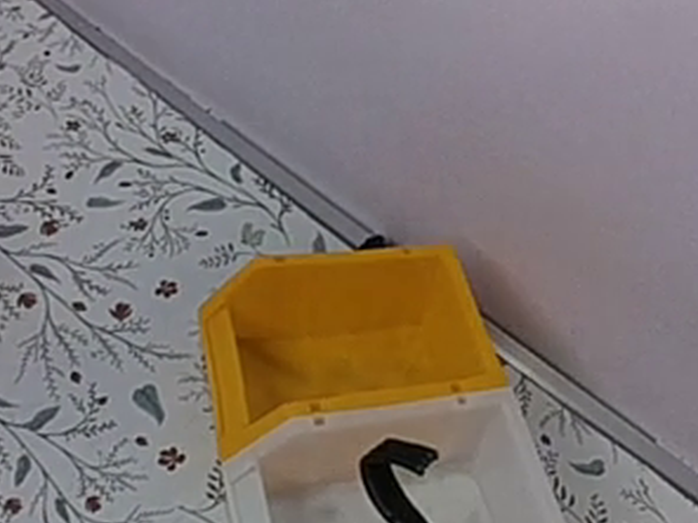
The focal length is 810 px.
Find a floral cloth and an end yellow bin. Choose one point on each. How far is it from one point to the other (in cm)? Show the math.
Floral cloth: at (5, 229), depth ~ 57.8 cm
End yellow bin: at (347, 330), depth ~ 58.4 cm
Offset across the image ~ 28.9 cm
Depth offset = 58.4 - 57.8 = 0.6 cm
Straight-line distance = sqrt(offset across the image**2 + depth offset**2) = sqrt(28.9**2 + 0.6**2) = 28.9 cm
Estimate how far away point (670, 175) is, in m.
0.480
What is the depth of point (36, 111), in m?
0.674
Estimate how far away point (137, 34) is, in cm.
76.1
